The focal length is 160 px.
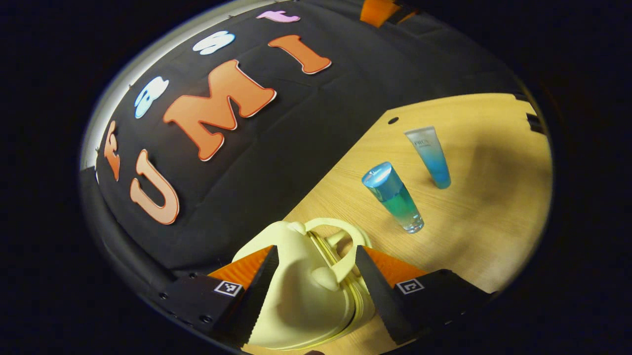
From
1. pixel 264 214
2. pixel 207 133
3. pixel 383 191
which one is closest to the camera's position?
pixel 383 191

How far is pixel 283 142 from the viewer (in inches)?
21.09

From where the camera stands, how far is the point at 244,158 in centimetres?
49.2

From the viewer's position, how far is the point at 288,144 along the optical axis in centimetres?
54.4

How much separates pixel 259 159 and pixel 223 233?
0.37m

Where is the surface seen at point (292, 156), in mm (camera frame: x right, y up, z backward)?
(-84, 95, -557)

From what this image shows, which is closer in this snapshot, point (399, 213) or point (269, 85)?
point (399, 213)

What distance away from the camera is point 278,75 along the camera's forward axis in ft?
1.51

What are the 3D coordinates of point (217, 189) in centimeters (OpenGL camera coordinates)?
(-35.7, -4.3, -48.5)

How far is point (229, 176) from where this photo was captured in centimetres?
49.1

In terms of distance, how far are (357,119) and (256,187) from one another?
0.52m

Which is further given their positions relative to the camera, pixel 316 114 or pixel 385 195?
pixel 316 114

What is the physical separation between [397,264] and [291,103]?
59.6cm

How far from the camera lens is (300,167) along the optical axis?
1.897 feet

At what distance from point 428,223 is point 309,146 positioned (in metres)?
0.48

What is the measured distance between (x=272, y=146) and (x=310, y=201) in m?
0.26

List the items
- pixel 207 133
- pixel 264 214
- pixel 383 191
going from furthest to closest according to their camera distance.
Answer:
pixel 264 214 → pixel 207 133 → pixel 383 191

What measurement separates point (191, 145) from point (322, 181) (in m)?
0.52

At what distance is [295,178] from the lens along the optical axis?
22.79 inches

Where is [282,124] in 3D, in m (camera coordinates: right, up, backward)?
(-0.118, 0.220, -0.521)

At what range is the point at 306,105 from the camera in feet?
1.75

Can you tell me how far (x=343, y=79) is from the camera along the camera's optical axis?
0.54 m

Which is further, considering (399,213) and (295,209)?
(295,209)
